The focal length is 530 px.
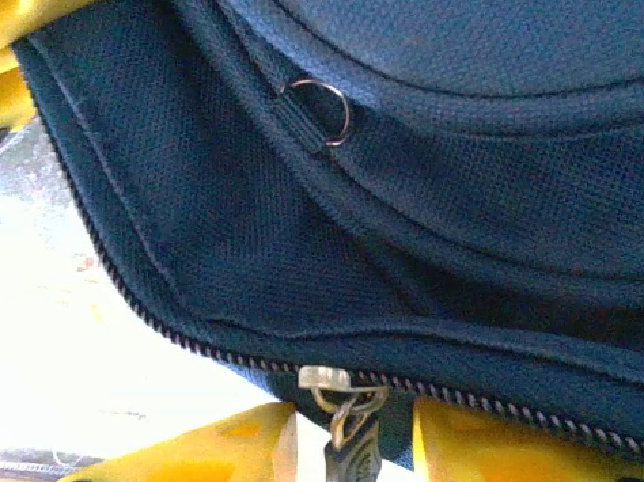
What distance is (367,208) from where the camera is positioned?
86 mm

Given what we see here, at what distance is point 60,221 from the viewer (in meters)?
0.147

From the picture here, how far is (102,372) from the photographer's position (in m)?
0.144

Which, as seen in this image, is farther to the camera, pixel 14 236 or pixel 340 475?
pixel 14 236

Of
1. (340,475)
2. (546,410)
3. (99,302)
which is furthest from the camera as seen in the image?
(99,302)

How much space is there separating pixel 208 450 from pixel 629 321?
0.211 feet

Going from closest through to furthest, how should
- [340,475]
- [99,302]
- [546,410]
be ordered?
[546,410] < [340,475] < [99,302]

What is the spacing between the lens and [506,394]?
67 millimetres

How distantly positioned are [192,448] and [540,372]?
0.158 feet

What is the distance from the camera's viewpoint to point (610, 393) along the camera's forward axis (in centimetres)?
6.4

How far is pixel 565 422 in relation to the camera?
0.213 feet

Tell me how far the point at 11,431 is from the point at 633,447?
15.3 cm

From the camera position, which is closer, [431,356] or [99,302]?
[431,356]

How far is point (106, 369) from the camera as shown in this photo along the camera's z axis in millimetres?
144

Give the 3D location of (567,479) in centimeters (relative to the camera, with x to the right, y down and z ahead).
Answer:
(3.0, 2.9, 6.4)

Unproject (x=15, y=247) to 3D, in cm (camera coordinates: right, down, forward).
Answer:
(-8.4, 0.2, 14.9)

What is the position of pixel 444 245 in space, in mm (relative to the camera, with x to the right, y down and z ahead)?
(19, 1, 83)

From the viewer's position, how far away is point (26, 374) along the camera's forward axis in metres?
0.149

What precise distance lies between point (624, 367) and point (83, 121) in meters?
0.083

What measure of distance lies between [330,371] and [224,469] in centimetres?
1.9

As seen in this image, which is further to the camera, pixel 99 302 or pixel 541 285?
pixel 99 302

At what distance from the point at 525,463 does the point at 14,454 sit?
139 mm

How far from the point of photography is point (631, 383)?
64 mm
